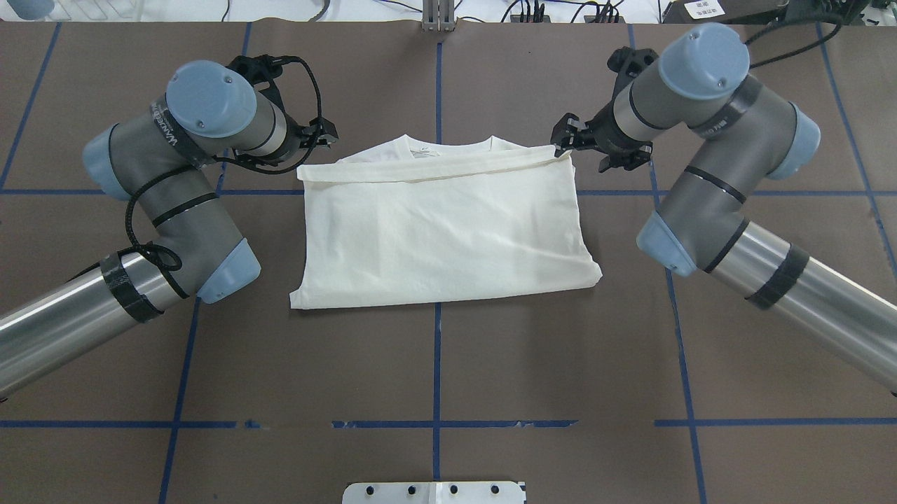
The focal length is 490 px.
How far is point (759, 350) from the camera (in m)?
0.799
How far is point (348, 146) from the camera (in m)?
0.933
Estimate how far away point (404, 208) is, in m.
0.876
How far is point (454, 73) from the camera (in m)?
0.992
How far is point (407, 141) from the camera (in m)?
0.931
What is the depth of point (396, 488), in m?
0.710
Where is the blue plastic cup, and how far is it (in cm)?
(26, 10), 107.7 cm
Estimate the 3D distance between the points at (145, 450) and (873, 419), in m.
1.121
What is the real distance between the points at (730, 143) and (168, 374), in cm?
85.6
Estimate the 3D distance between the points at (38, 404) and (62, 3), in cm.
94.6
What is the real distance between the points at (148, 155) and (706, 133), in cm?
60.7
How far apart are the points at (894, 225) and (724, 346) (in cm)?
42.2
